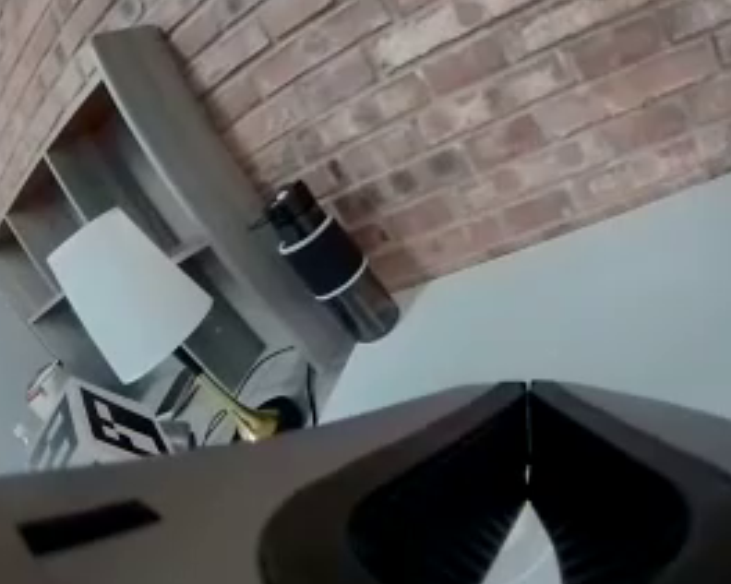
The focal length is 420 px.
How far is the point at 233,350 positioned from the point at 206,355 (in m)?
0.06

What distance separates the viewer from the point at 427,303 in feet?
2.16

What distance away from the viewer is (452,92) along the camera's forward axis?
495 mm

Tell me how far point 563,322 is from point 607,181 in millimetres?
215

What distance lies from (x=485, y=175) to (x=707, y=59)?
1.114 ft

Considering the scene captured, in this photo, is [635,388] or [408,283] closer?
[635,388]

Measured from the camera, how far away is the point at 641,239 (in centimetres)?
44.4

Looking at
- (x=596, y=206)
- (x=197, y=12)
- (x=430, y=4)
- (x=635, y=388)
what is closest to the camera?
(x=635, y=388)

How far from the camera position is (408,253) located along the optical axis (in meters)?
0.69

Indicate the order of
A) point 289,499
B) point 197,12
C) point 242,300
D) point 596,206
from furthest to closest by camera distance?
point 242,300
point 197,12
point 596,206
point 289,499

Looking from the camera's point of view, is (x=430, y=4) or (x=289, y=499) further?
(x=430, y=4)

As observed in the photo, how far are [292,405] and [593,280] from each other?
0.47 m

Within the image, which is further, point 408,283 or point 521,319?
point 408,283

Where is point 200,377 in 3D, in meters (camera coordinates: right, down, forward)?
(-0.227, 0.120, 0.621)

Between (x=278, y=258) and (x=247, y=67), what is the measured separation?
0.30m

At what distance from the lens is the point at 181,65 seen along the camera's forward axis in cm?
63.3

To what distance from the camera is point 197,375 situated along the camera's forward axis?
0.62 m

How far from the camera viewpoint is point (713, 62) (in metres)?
0.33

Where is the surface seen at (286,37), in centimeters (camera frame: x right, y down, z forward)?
(-13.0, -33.8, 53.7)

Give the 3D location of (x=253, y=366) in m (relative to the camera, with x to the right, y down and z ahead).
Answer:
(-0.229, 0.153, 0.925)

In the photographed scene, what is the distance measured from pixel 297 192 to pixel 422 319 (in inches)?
9.93

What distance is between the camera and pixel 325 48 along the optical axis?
20.64 inches

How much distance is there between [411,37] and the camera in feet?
1.54
